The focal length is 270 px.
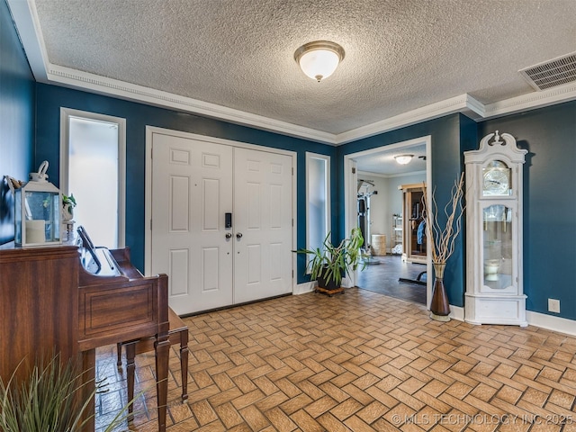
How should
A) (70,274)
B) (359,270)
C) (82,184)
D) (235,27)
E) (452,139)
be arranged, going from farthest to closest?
(359,270) → (452,139) → (82,184) → (235,27) → (70,274)

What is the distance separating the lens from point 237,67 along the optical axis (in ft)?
8.18

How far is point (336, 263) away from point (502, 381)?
241 cm

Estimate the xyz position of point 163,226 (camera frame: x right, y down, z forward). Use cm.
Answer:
(-141, 12, 309)

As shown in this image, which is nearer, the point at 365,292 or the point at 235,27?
the point at 235,27

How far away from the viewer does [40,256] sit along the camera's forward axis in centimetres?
116

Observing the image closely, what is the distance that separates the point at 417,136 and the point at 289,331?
2904 millimetres

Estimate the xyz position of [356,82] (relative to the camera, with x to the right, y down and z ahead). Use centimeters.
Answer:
(69, -134, 275)

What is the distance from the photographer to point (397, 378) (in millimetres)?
2018

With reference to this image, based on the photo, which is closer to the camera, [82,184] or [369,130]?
[82,184]

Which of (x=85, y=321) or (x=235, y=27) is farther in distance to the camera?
(x=235, y=27)

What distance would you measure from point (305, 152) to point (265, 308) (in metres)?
2.43

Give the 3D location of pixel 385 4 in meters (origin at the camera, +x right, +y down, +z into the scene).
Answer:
(0.61, -1.33, 1.72)

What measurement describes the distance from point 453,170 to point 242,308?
3108 mm

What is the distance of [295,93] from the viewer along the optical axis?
3002mm

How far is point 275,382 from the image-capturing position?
6.51 feet

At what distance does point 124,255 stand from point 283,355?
1.59 meters

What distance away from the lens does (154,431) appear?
1.54 m

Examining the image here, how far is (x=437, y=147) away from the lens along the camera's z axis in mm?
3369

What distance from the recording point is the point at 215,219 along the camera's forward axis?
3.47 metres

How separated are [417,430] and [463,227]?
2.43 meters

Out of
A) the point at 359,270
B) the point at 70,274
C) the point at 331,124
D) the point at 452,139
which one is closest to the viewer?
the point at 70,274

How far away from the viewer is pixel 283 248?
4.11 meters
